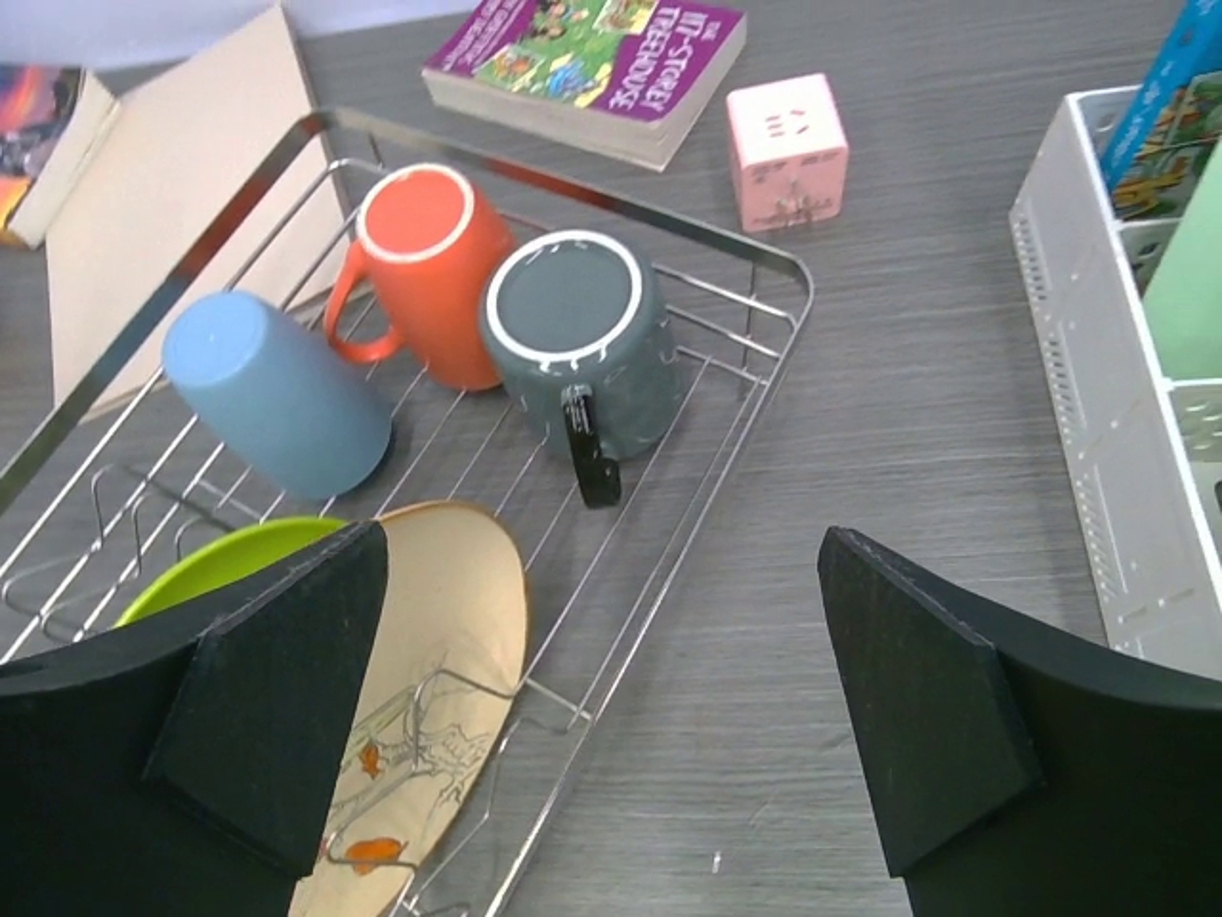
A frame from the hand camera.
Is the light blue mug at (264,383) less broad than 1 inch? no
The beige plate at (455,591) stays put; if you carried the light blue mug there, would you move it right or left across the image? right
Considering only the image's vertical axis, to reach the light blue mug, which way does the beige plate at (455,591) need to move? up
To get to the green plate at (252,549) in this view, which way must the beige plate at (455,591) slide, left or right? left
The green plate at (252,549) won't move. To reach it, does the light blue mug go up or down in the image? down
